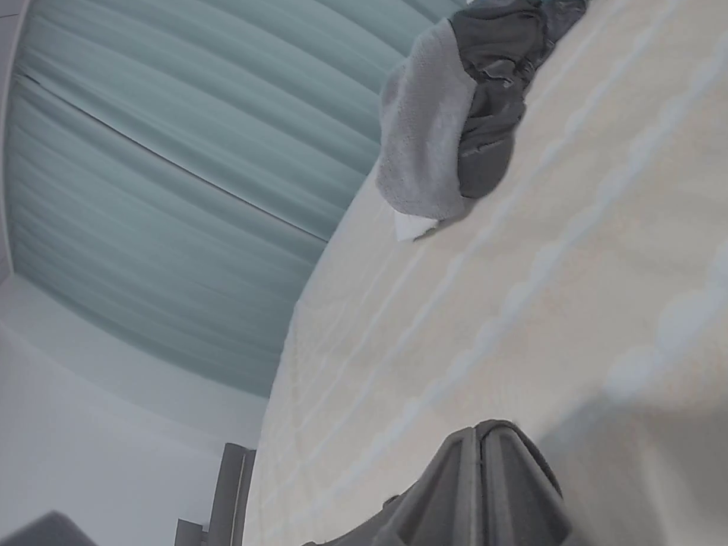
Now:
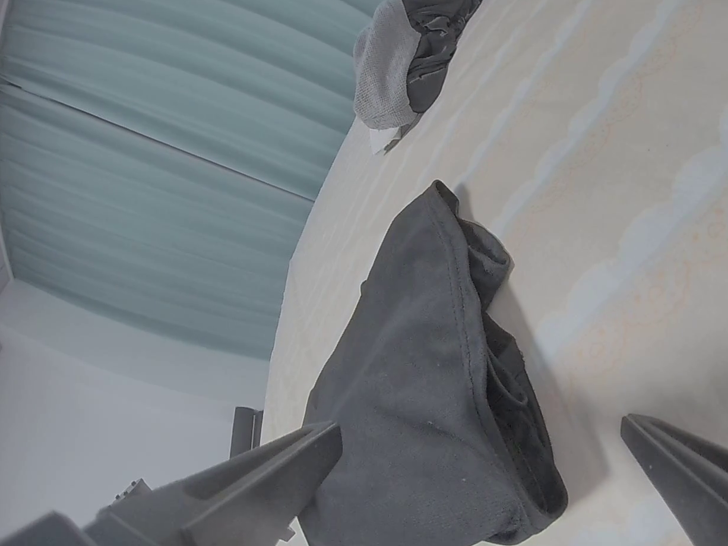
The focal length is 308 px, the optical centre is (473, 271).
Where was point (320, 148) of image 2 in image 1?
[334, 185]
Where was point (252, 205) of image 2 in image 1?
[259, 239]
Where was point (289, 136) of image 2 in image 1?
[303, 172]
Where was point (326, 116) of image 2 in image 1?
[343, 153]
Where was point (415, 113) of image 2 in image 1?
[466, 200]
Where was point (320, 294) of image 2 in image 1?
[320, 397]
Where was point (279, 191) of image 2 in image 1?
[289, 228]
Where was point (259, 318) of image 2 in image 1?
[257, 353]
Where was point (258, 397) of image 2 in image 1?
[249, 434]
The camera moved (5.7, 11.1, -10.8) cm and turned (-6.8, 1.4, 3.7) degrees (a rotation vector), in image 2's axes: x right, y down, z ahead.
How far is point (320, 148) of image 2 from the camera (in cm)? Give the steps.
Same point in image 1: (334, 185)
Lens distortion: too large to triangulate
Estimated depth ≈ 146.4 cm
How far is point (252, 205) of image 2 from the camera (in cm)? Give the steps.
Same point in image 1: (259, 239)
Lens distortion: too large to triangulate
Estimated depth ≈ 151.1 cm
